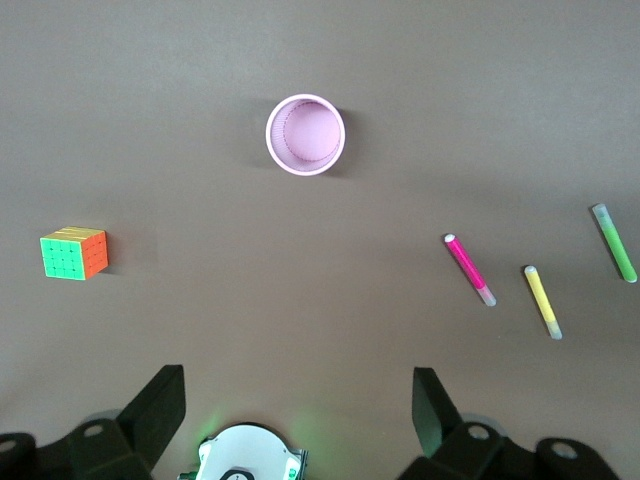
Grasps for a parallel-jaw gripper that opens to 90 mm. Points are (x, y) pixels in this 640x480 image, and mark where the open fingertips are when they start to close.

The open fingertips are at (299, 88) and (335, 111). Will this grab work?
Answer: No

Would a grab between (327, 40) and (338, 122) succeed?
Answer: No

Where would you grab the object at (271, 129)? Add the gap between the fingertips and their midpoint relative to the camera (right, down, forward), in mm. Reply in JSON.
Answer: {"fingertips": [[287, 90], [298, 114]], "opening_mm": 29, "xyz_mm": [-35, -167, 455]}

